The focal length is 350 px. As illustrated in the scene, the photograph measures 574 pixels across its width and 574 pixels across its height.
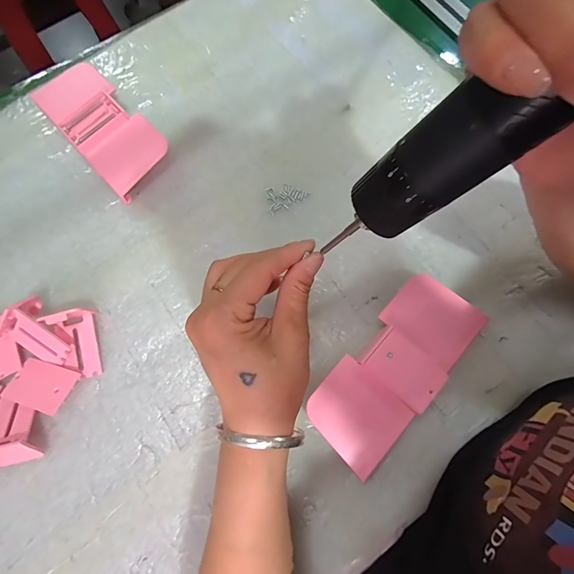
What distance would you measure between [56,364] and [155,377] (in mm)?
85

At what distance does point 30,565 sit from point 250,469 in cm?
21.9

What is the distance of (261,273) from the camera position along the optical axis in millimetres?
196

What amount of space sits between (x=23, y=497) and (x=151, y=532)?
0.361 ft

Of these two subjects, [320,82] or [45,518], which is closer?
[45,518]

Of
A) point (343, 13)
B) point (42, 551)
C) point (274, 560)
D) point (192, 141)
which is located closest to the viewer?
point (274, 560)

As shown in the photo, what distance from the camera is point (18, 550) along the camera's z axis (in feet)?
0.882

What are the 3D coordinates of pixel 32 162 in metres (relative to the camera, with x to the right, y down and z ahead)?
(-0.270, -0.133, 0.370)

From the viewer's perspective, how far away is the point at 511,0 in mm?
100

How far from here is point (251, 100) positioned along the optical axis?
0.391m

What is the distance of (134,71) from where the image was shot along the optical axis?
16.13 inches

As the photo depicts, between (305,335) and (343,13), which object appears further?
(343,13)

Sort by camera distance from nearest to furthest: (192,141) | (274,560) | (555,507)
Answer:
(555,507), (274,560), (192,141)

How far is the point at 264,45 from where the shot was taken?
1.342 ft

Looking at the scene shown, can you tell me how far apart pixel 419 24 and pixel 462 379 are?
1.377ft

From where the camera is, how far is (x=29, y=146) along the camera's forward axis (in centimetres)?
37.6

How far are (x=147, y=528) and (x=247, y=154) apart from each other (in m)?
0.348

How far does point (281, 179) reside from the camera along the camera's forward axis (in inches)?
14.04

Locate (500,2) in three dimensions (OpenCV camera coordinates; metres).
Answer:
(0.063, -0.083, 0.102)

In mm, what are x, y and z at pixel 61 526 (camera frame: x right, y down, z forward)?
(-176, 186, 271)

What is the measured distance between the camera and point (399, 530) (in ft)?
0.898

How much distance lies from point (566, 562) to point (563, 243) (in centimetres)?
18.6
